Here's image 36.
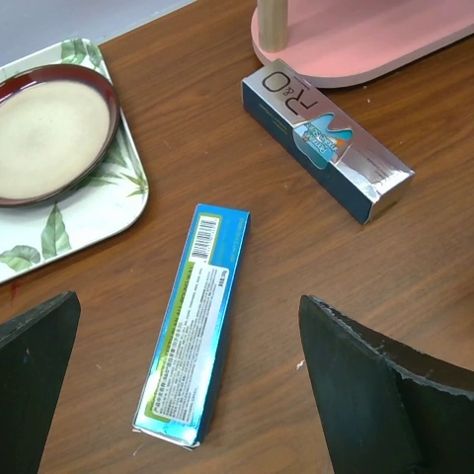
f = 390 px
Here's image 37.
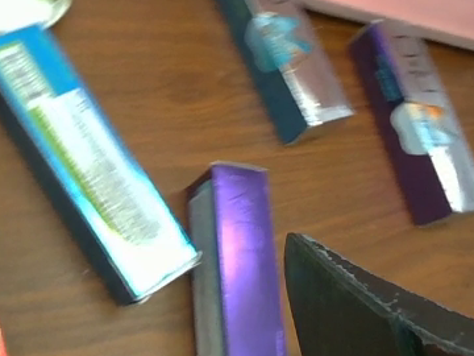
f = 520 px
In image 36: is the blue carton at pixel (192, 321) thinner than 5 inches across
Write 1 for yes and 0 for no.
1

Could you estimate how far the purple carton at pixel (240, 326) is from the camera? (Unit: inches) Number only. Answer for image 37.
11.9

